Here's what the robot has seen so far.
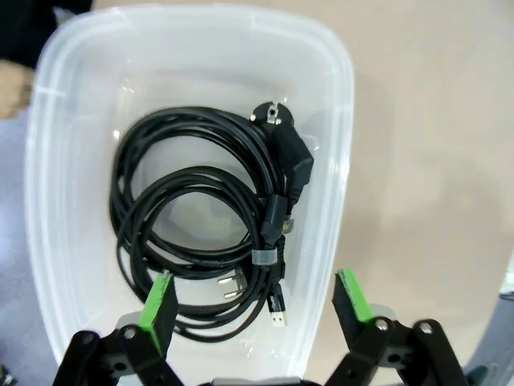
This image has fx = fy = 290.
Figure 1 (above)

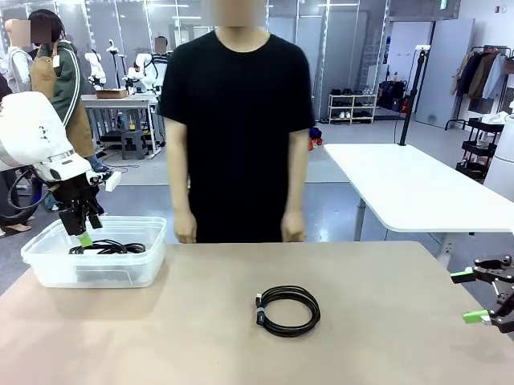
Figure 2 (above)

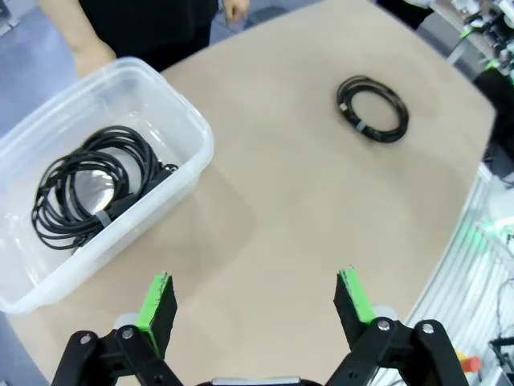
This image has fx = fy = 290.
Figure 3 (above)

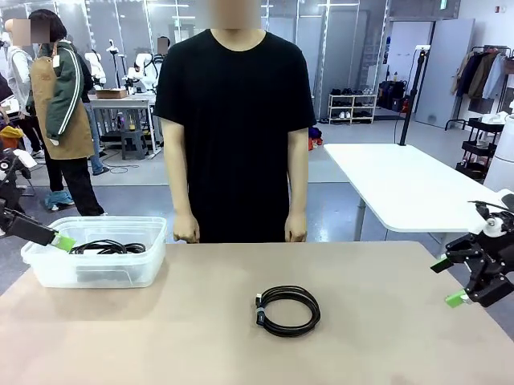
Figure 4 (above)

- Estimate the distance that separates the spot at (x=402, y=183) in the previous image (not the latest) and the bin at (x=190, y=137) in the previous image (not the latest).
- I get 37.0 cm.
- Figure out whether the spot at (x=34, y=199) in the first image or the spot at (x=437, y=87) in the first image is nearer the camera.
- Pretty sure it's the spot at (x=34, y=199) in the first image.
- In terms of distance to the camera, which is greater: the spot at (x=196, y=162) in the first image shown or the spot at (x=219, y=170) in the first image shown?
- Farther: the spot at (x=196, y=162) in the first image shown
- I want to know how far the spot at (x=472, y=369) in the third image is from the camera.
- About 40.2 cm from the camera.
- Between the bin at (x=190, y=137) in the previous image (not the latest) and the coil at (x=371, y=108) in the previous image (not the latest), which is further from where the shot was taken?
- The coil, by depth.
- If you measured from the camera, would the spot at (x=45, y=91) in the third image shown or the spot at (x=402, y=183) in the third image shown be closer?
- The spot at (x=402, y=183) in the third image shown sits closer.
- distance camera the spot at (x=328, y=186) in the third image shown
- It's 45.2 cm away.
